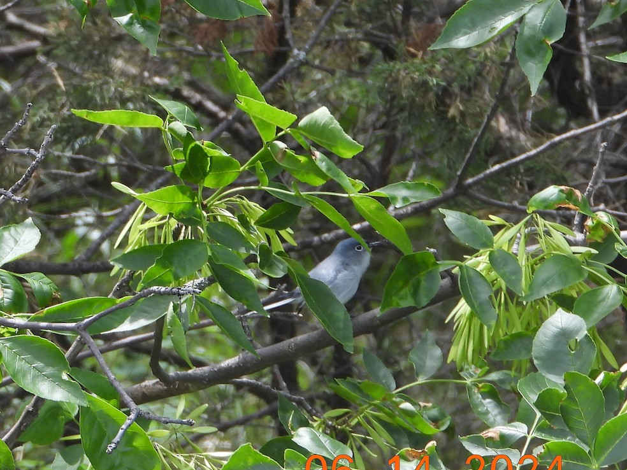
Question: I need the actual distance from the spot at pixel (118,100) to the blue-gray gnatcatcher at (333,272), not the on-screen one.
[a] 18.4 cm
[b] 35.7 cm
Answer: [a]

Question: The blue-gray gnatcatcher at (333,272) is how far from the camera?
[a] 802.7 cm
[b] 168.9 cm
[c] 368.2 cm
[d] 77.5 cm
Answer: [d]

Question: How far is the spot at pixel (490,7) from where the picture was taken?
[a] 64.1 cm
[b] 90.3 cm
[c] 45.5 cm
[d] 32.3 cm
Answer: [c]

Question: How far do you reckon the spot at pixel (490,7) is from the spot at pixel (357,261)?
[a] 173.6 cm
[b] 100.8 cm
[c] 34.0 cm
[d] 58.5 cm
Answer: [c]

